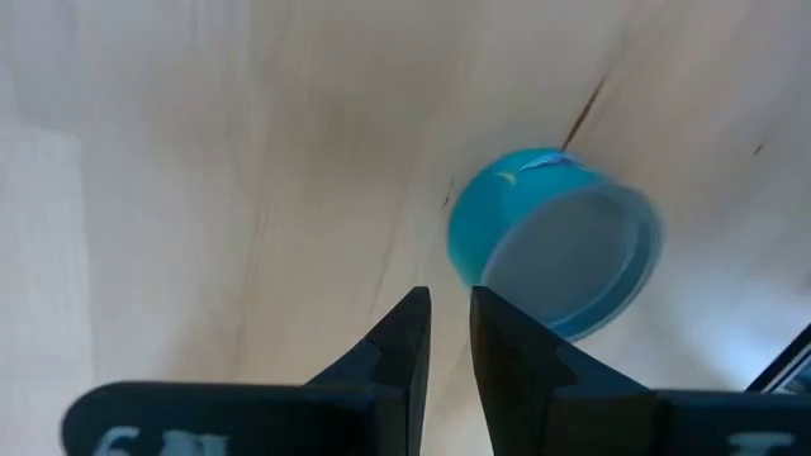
[request] Sideways distance, fingertips to the round teal-rimmed can in cm? Number only. Use signs: + is right.
[reply] 3.6
[request] how far do the fingers have to go forward to get to the round teal-rimmed can
(Unit: cm) Number only.
[reply] 2.6
